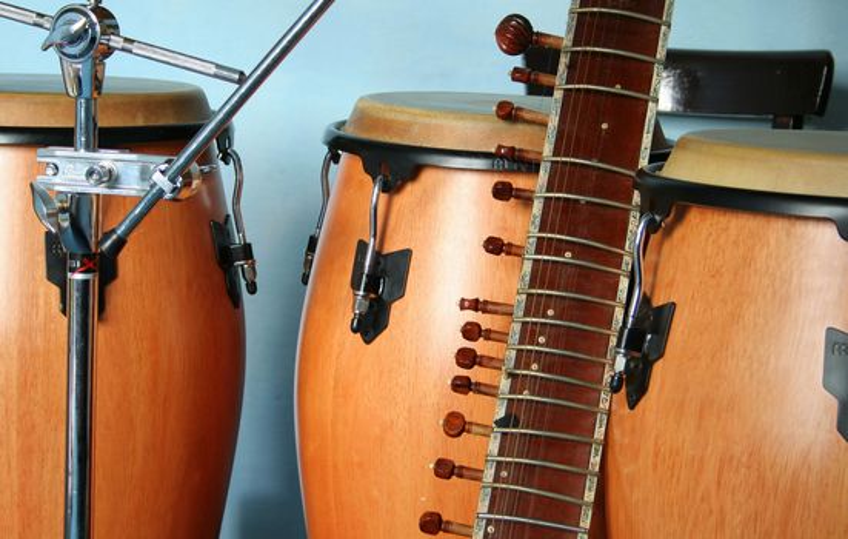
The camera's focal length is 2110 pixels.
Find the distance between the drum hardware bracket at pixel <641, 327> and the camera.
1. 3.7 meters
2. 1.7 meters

2

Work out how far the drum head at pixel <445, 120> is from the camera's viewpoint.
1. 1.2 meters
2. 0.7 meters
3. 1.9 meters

3

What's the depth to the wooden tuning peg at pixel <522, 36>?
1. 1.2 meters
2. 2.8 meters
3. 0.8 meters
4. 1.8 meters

4

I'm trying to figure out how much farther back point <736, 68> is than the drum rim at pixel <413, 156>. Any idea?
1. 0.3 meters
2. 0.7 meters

1

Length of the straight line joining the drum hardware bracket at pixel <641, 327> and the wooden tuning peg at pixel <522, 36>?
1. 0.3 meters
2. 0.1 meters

1

